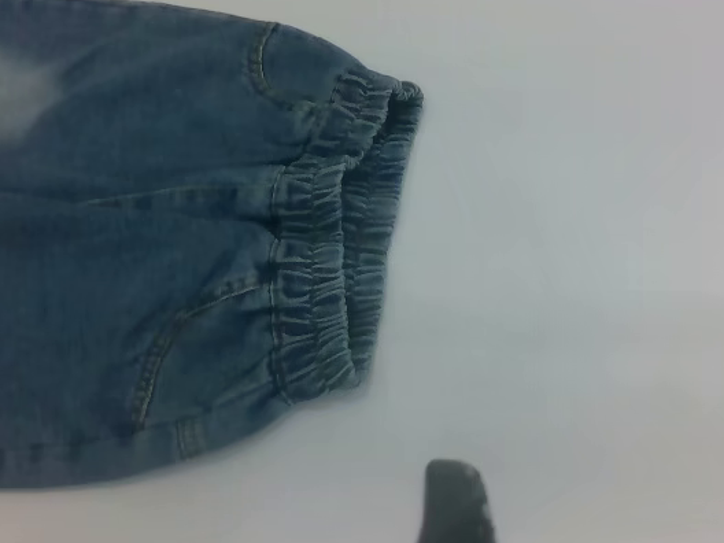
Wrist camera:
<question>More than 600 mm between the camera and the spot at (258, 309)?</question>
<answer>no</answer>
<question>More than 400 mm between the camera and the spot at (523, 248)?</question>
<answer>yes</answer>
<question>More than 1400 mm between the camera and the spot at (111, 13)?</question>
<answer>no</answer>
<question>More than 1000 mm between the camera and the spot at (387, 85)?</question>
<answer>no</answer>
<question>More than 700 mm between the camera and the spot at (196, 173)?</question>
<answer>no</answer>
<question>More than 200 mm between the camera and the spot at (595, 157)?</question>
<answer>yes</answer>
